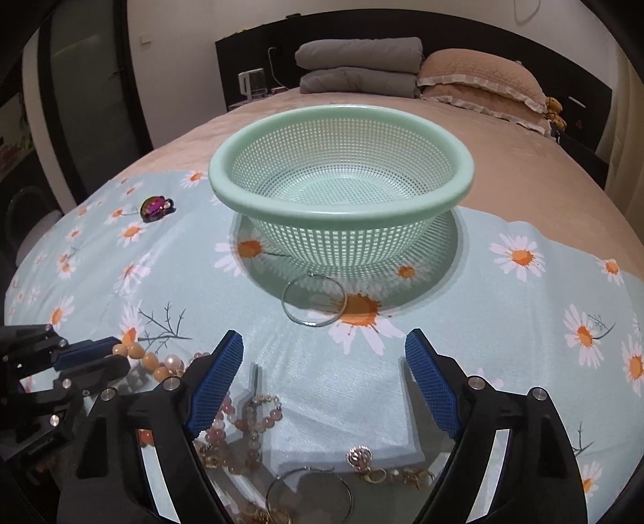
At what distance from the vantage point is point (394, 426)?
108 mm

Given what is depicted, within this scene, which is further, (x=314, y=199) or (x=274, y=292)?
(x=314, y=199)

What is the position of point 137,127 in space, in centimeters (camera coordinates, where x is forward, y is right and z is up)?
(114.4, -125.9, 96.5)

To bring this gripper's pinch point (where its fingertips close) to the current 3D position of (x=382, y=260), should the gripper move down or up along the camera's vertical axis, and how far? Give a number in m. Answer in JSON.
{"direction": "up", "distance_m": 0.043}

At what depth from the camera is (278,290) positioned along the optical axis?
17.4cm

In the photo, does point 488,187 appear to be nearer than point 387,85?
Yes

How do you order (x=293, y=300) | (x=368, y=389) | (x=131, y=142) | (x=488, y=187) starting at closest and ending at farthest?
1. (x=368, y=389)
2. (x=293, y=300)
3. (x=488, y=187)
4. (x=131, y=142)

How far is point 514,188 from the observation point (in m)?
0.264

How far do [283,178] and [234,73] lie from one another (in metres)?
2.067

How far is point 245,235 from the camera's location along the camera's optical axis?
0.217 meters

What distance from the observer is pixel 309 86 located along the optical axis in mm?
1009

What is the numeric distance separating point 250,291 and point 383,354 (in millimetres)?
102

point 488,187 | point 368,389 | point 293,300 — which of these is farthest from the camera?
point 488,187

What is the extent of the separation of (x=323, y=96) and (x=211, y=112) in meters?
1.360

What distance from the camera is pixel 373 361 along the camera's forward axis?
13.5cm

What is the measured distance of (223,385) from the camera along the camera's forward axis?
8.9cm

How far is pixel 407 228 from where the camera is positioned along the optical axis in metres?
0.142

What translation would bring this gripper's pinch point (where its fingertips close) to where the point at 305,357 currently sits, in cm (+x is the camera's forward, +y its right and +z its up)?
(1.1, -1.0, -1.6)

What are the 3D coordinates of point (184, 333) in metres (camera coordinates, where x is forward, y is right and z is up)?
(0.153, -0.097, -0.047)

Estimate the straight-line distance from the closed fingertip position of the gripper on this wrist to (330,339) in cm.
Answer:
1.9

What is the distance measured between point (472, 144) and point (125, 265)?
0.606 m

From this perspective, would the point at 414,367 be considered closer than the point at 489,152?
Yes

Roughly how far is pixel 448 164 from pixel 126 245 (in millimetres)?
352

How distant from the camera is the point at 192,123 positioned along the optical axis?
1541mm

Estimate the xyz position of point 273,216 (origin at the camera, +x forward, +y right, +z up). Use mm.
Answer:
(118, -23, 25)

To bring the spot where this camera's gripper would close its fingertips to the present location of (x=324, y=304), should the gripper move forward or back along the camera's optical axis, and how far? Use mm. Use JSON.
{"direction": "forward", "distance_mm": 35}

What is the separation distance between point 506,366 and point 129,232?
0.410 meters
